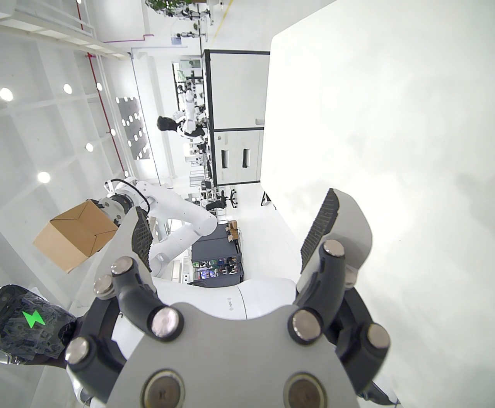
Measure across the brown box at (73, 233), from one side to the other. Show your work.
Real size: about 8.1 cm
Opposite edges: (56, 216), (93, 253)
Size in the image = sqrt((93 - 56)^2 + (253 - 216)^2) = 52 px
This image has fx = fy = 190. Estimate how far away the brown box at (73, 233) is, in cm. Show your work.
Distance = focal length * real size / size in the image = 190 * 8.1 / 52 = 29.6 cm
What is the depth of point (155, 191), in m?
0.603
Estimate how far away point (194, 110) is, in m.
2.061
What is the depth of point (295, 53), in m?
0.498
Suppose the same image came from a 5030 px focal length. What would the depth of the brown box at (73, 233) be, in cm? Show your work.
Distance = focal length * real size / size in the image = 5030 * 8.1 / 52 = 783.5 cm
